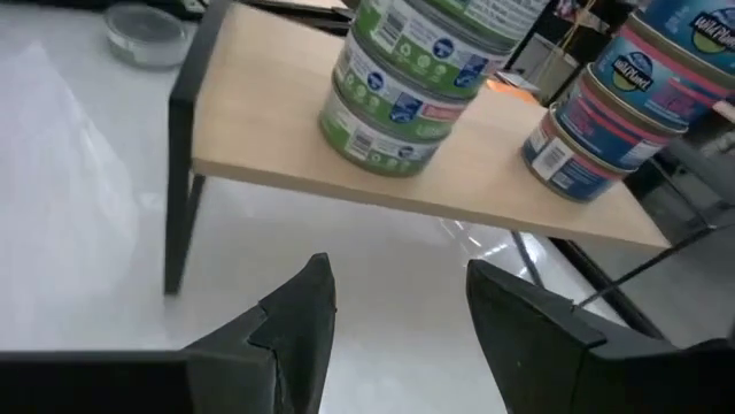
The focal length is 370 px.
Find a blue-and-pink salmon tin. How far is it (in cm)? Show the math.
Location: (664, 82)
Endpoints: (608, 45), (709, 109)
Apparent size = √((709 − 608)² + (109 − 45)²) = 120 px
Physical size ≈ 7.7 cm
Distance from the camera = focal length × physical size / apparent size = 370 × 7.7 / 120 = 23.7 cm
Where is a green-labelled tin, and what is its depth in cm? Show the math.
Location: (417, 114)
Endpoints: (337, 64), (450, 127)
Apparent size = √((450 − 337)² + (127 − 64)²) = 129 px
Physical size ≈ 7.6 cm
Distance from the camera = focal length × physical size / apparent size = 370 × 7.6 / 129 = 21.8 cm
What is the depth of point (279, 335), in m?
0.063
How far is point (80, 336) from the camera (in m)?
0.248
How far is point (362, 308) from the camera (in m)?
0.346
